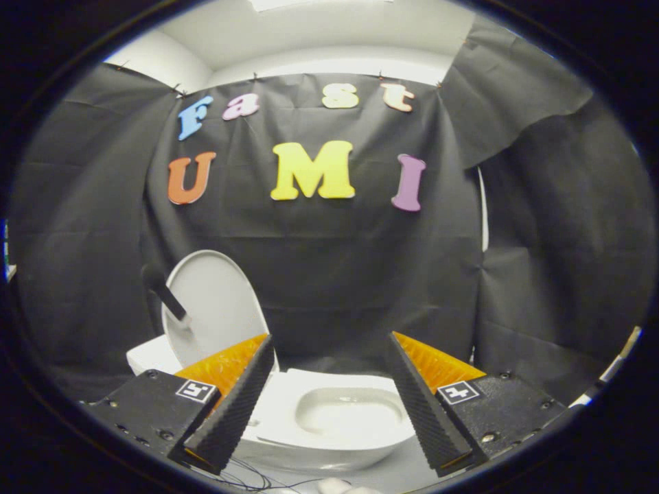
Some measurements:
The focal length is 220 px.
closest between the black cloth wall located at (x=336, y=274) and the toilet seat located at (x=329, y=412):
The toilet seat.
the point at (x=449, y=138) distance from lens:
876 mm.
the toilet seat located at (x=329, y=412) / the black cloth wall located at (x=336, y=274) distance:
734 mm.
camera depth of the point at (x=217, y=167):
1050 mm.
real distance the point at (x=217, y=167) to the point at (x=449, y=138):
1255 mm.
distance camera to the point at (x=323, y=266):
1051 mm.
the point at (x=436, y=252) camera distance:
989 mm.
